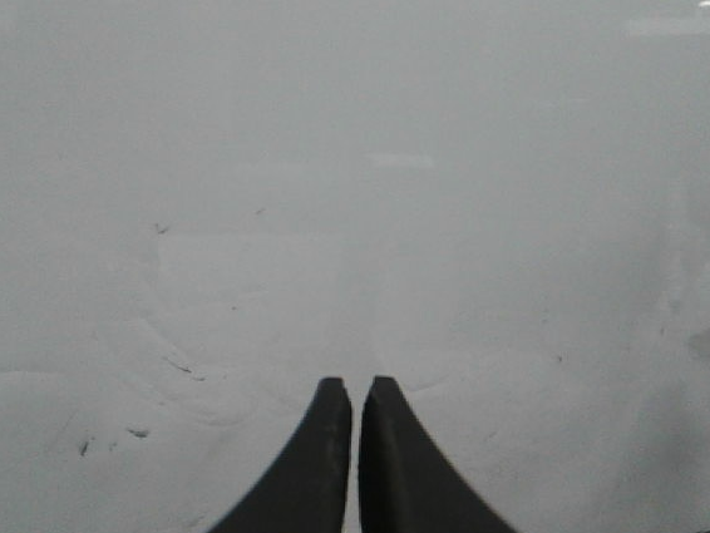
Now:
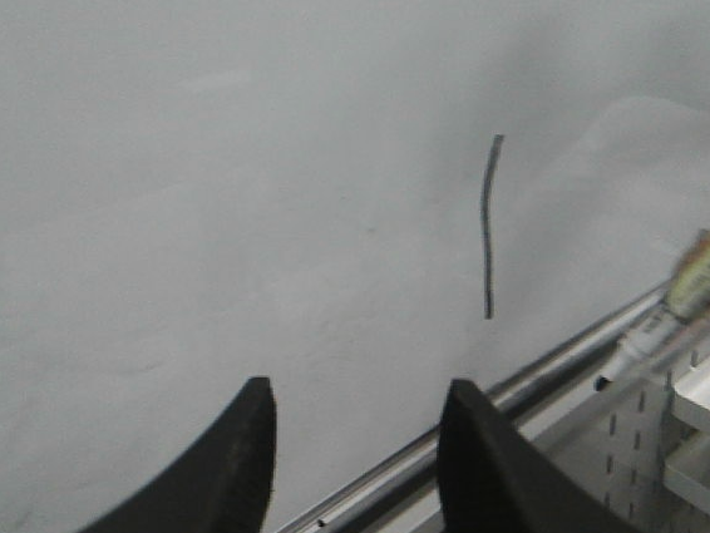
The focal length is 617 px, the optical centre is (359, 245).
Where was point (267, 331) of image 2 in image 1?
[437, 426]
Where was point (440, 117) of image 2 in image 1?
[656, 273]
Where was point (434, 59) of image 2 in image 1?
[668, 220]
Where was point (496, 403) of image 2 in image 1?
out of view
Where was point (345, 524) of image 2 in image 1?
out of view
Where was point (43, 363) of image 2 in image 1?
[256, 392]
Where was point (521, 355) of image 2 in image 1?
[655, 530]
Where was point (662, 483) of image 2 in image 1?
out of view
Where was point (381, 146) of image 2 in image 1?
[595, 285]
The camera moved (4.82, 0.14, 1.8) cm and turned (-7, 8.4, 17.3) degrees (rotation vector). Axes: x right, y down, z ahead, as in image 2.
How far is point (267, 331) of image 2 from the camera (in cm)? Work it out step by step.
In image 1: (437, 426)
Lens distortion: small
Without the rotation = (437, 426) rotated by (7, -8.4, -17.3) degrees = (384, 329)
Parallax in x = 384 - 267 = 117 px
Pixels from centre = 384 - 359 = 25 px
Depth = (focal length × move right - pixels from centre × move ahead) / parallax = (617 × 4.82 - 25 × 1.8) / 117 = (2973.94 - 45) / 117 = 2928.94 / 117 = 25.0 cm
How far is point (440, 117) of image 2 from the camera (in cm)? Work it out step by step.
In image 1: (656, 273)
Lens distortion: small
Without the rotation = (656, 273) rotated by (7, -8.4, -17.3) degrees = (539, 127)
Parallax in x = 539 - 440 = 99 px
Pixels from centre = 539 - 359 = 180 px
Depth = (focal length × move right - pixels from centre × move ahead) / parallax = (617 × 4.82 - 180 × 1.8) / 99 = (2973.94 - 324) / 99 = 2649.94 / 99 = 26.8 cm
